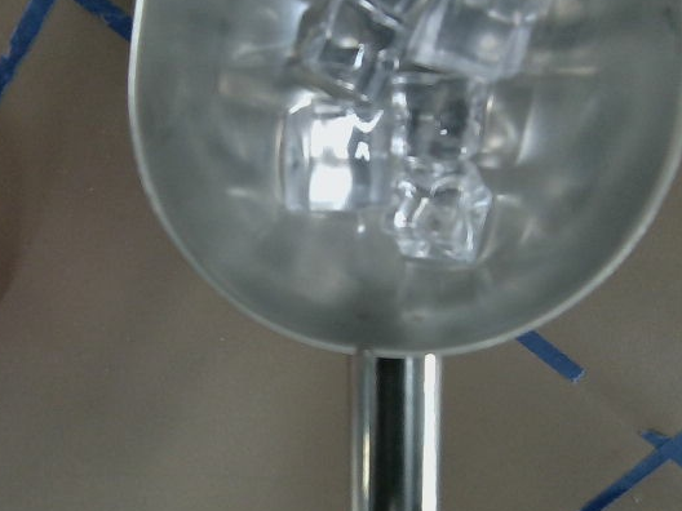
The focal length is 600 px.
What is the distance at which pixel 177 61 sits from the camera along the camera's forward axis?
143 millimetres

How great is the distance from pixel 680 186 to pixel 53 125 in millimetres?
306

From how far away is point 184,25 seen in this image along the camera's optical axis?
0.14 metres

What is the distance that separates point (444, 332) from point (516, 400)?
226mm

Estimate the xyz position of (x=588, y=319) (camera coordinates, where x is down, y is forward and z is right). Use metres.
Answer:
(0.033, 0.314, 0.129)

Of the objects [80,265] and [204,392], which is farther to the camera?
[204,392]

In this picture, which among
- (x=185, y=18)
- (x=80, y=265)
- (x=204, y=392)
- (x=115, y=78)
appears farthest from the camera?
(x=204, y=392)

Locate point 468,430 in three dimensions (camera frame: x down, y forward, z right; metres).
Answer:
(0.099, 0.341, 0.072)

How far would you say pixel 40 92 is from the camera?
28.6cm

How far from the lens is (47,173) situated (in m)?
0.30

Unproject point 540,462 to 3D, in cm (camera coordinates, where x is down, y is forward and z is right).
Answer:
(11.9, 34.7, 11.4)

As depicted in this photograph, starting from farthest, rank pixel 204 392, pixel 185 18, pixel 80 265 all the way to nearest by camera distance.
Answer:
pixel 204 392
pixel 80 265
pixel 185 18

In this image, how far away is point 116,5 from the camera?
270mm

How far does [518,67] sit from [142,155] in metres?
0.09

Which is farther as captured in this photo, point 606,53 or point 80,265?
point 80,265

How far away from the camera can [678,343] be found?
0.32m

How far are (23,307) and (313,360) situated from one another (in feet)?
0.53

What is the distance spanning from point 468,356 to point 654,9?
0.704 ft

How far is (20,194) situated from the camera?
1.000ft

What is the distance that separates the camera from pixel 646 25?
0.470ft

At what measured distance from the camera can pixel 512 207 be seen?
14.5 centimetres

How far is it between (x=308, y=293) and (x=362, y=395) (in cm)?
2.8

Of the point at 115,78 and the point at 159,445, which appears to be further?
the point at 159,445
